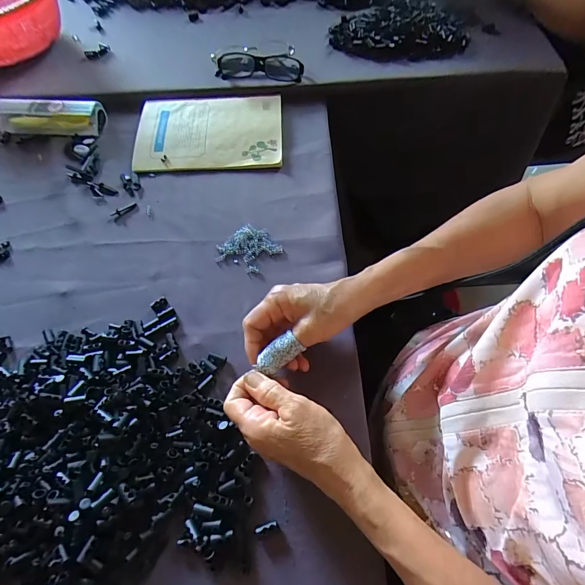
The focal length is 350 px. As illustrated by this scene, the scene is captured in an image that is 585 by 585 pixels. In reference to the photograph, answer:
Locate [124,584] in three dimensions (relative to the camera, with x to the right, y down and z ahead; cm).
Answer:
(-13.2, 22.9, 27.4)

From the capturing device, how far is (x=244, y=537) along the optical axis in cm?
28.7

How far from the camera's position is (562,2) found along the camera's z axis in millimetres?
506

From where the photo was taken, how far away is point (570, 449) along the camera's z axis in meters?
0.17

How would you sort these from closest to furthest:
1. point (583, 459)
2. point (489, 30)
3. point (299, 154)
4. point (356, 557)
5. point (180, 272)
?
point (583, 459), point (356, 557), point (180, 272), point (299, 154), point (489, 30)

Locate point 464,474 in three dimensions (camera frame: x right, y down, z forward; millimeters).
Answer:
(127, 134, 259)

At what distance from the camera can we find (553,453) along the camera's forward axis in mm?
184

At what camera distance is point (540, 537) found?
0.19m

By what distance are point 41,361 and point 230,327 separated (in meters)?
0.20

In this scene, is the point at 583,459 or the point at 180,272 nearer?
the point at 583,459

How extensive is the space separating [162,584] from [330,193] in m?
0.43

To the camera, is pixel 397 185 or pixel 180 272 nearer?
pixel 180 272

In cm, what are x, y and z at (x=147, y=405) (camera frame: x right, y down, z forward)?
(-13.5, 10.5, 32.5)

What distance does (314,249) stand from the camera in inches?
16.55

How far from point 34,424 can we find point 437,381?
374 millimetres

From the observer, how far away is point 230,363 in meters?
0.36

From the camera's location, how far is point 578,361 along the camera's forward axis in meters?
0.18

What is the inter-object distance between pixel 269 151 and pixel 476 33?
42.7 centimetres

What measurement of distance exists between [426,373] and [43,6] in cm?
81.2

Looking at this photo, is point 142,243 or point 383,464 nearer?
point 383,464

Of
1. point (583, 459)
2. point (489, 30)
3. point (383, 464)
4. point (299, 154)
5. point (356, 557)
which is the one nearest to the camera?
point (583, 459)

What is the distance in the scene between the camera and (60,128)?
0.54 metres

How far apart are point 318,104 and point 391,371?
41.7cm
